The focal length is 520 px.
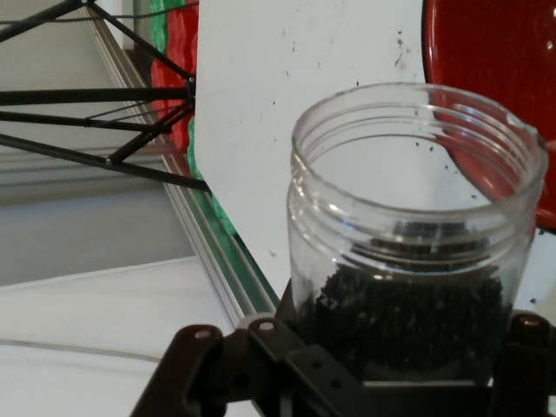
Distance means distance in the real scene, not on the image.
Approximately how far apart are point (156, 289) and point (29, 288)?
19.3 centimetres

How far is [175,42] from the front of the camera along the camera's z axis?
1007 mm

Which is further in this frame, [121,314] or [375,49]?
[121,314]

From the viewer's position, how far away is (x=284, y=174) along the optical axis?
0.517 metres

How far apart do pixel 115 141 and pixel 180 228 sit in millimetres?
281

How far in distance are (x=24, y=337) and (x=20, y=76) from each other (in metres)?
1.115

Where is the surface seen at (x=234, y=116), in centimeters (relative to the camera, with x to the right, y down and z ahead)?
(-5.2, -10.9, 62.6)

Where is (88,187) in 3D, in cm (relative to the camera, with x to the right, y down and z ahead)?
(-38.9, -4.3, 108.1)

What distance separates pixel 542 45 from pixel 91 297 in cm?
76.7

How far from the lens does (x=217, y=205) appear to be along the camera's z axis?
91.2cm

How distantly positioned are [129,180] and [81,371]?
48.8 cm

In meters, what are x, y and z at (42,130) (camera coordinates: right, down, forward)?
(-0.523, -0.172, 1.173)

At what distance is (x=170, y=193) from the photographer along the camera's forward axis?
107.9 centimetres

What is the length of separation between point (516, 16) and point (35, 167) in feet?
3.219

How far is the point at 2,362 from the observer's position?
2.346 feet

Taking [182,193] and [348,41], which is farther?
[182,193]

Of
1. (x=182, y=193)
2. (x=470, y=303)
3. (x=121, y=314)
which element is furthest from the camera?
(x=182, y=193)

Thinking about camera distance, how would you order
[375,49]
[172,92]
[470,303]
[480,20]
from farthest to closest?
[172,92] → [375,49] → [480,20] → [470,303]

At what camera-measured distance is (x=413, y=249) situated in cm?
12.6

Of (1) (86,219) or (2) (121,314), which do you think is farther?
(1) (86,219)

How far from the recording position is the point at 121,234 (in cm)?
98.1

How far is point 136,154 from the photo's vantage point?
1109 millimetres

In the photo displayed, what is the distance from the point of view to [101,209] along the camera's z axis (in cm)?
103.9
